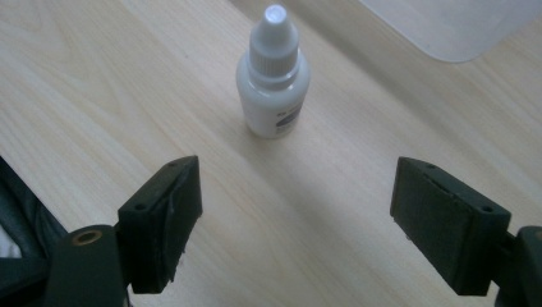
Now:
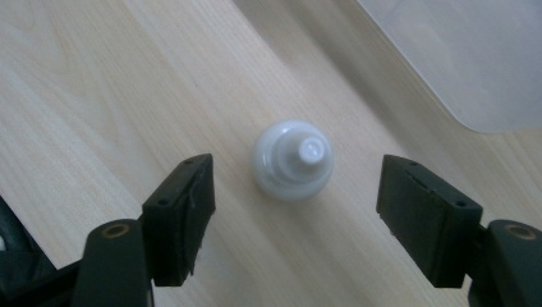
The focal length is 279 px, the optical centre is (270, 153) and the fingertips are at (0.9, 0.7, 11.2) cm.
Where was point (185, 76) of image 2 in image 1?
[176, 49]
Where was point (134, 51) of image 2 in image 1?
[129, 36]
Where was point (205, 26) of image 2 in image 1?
[188, 7]
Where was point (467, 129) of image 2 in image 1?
[439, 62]
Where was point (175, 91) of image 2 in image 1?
[168, 63]
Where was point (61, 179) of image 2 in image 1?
[72, 153]
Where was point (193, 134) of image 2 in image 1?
[188, 98]
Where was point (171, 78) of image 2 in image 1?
[164, 53]
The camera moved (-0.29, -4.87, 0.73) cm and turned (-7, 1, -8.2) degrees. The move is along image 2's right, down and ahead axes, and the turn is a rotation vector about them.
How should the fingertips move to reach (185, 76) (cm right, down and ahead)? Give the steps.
Match in image 1: (176, 49)
Lens distortion: small
Without the rotation = (176, 49) rotated by (7, -1, 8.2) degrees = (184, -6)
Disparity in y = -6 - 76 = -82 px
Pixels from centre = -6 - 153 = -159 px
Depth = (focal length * move down - pixels from centre * move ahead) / disparity = (279 * (-4.87) - (-159) * 0.73) / (-82) = (-1358.73 - (-116.07)) / (-82) = -1242.66 / (-82) = 15.2 cm
Right of the camera = (x - centre x) * depth / focal length = (185 - 270) * 15.2 / 279 = -4.6 cm
Down from the camera = (y - centre y) * depth / focal length = (76 - 153) * 15.2 / 279 = -4.2 cm
From the fingertips = (right, down, depth) - fingertips = (-4.6, -4.2, 15.2) - (0.9, 0.7, 11.2) = (-5.5, -4.9, 4.0) cm
Would the fingertips close on that exact spot? no
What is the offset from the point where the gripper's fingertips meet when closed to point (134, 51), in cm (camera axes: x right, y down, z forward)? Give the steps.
Match in image 1: (129, 36)
Lens distortion: small
Without the rotation = (129, 36) rotated by (7, -1, 8.2) degrees = (135, -29)
Disparity in y = -29 - 51 = -80 px
Pixels from centre = -29 - 153 = -182 px
Depth = (focal length * move down - pixels from centre * move ahead) / disparity = (279 * (-4.87) - (-182) * 0.73) / (-80) = (-1358.73 - (-132.86)) / (-80) = -1225.87 / (-80) = 15.3 cm
Right of the camera = (x - centre x) * depth / focal length = (134 - 270) * 15.3 / 279 = -7.5 cm
Down from the camera = (y - centre y) * depth / focal length = (51 - 153) * 15.3 / 279 = -5.6 cm
From the fingertips = (right, down, depth) - fingertips = (-7.5, -5.6, 15.3) - (0.9, 0.7, 11.2) = (-8.4, -6.3, 4.1) cm
Would the fingertips close on that exact spot? no
